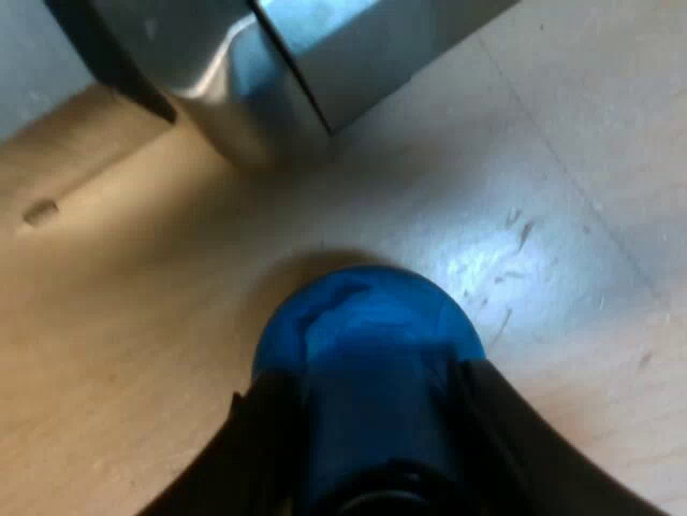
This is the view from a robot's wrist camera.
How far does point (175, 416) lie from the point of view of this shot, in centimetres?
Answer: 17.1 cm.
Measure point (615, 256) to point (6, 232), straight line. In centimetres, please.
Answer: 15.5 cm.
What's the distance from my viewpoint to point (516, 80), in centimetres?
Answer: 16.8 cm.
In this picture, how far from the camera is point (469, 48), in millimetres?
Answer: 167 mm.
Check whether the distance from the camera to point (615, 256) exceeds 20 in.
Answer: No.
